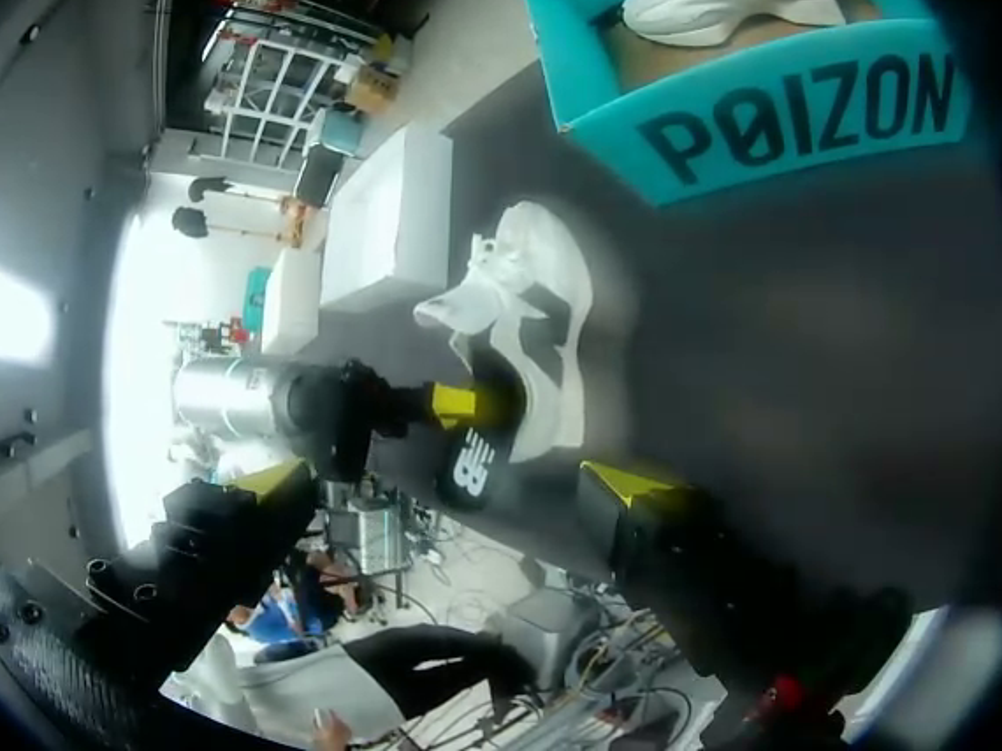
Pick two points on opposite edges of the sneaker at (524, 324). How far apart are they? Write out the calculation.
Actual size: about 21.7 cm
Endpoints: (471, 244), (583, 412)
Size in the image = sqrt((583 - 471)^2 + (412 - 244)^2) = 202 px
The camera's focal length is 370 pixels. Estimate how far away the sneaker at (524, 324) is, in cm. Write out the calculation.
Distance = focal length * actual size / size in the image = 370 * 21.7 / 202 = 39.7 cm
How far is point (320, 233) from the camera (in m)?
3.952
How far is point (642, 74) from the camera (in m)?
0.311
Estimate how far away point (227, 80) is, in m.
2.937
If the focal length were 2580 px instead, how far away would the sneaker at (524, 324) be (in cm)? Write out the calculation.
Distance = focal length * actual size / size in the image = 2580 * 21.7 / 202 = 277.2 cm
